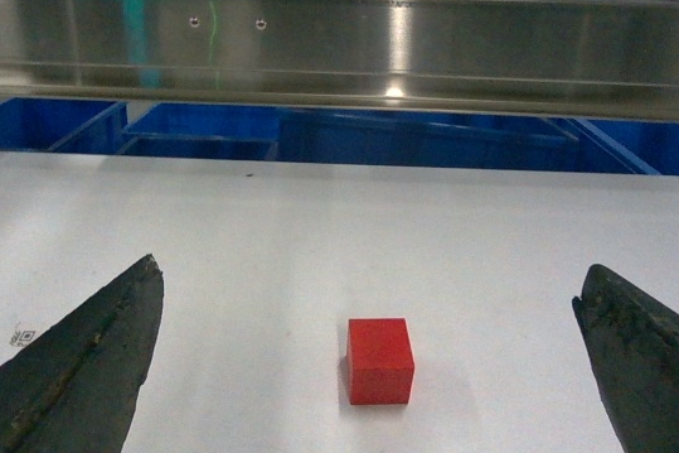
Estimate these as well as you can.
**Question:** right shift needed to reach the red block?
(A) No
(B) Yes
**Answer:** (B) Yes

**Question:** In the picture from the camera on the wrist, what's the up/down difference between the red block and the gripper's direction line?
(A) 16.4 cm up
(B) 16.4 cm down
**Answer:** (B) 16.4 cm down

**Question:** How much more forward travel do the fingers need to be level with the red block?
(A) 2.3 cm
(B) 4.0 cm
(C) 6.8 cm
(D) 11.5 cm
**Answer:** (D) 11.5 cm

